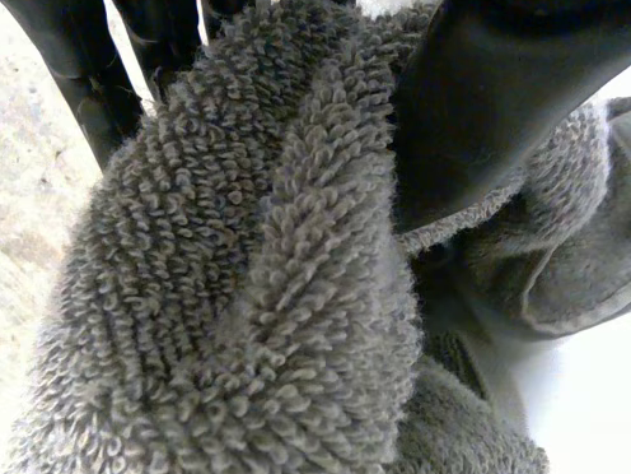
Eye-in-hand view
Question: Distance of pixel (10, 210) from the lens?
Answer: 563 mm

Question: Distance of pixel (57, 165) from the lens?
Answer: 601 mm

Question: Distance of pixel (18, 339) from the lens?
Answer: 560 mm

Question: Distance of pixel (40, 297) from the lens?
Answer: 577 mm

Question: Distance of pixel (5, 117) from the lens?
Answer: 565 mm

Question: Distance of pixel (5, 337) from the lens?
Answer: 551 mm

